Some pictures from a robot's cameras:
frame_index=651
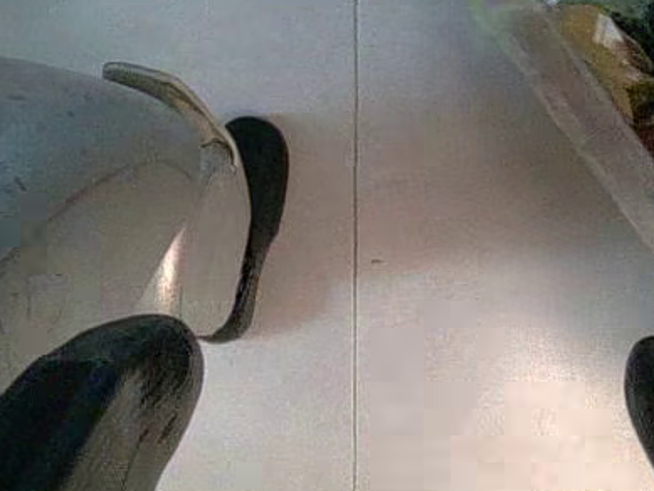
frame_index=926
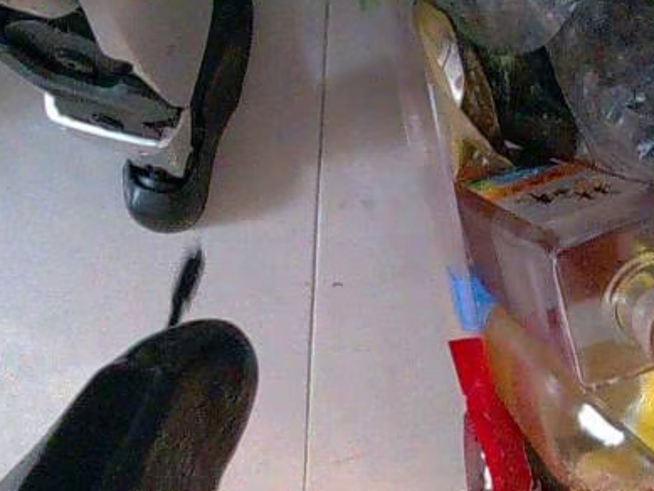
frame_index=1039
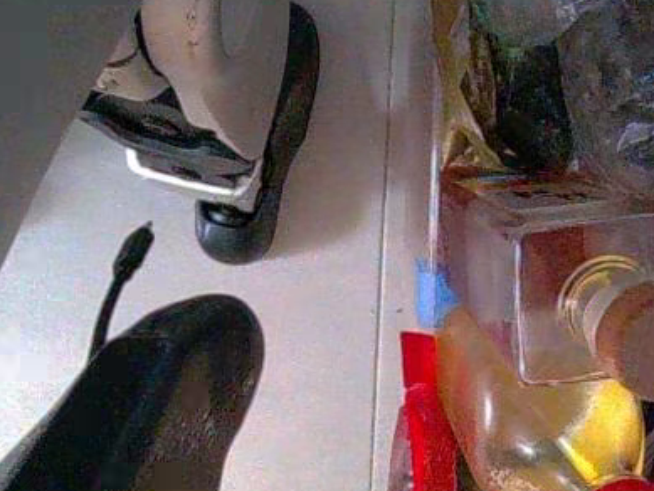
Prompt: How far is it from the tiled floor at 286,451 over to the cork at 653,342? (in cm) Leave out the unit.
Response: 56

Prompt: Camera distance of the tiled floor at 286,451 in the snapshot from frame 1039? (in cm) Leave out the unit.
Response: 65

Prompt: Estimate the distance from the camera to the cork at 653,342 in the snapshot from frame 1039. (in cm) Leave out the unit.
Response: 13

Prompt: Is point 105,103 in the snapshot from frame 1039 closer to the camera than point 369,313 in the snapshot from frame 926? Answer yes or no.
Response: yes

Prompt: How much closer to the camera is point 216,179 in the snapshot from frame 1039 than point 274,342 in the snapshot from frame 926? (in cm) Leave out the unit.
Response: 29

